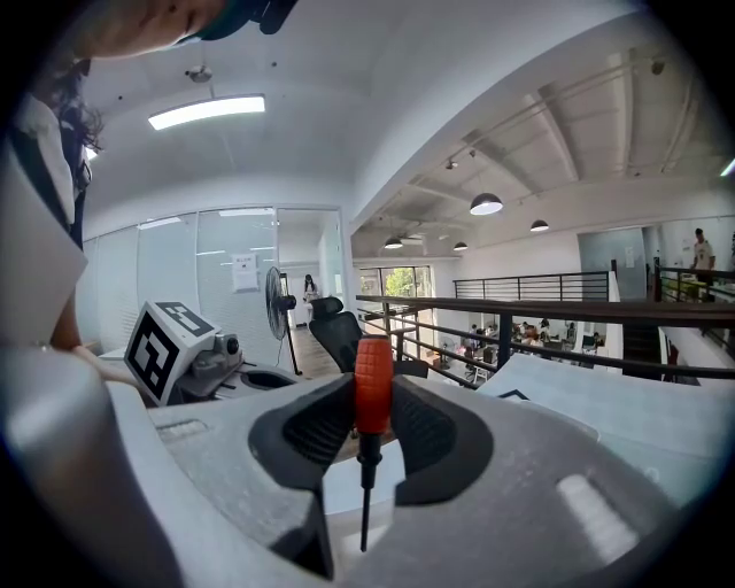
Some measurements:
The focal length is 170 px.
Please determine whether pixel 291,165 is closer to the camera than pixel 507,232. Yes
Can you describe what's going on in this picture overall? A gripper is holding a screwdriver with a red-orange handle upright between its dark jaws, with a person close by on the left. Behind it are a cube with black-and-white markers, an office chair, a standing fan and glass partitions. On the right, dark railings overlook a lower floor with people and desks, under a white beamed ceiling with hanging lamps.
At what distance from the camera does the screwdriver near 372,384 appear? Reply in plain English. That's 0.10 m.
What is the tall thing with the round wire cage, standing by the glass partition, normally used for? It is used to blow air around a room to keep people cool.
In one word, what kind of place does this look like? Office
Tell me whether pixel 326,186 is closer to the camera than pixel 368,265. Yes
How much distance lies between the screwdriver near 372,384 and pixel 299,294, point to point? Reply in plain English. Looks like 5.10 m.
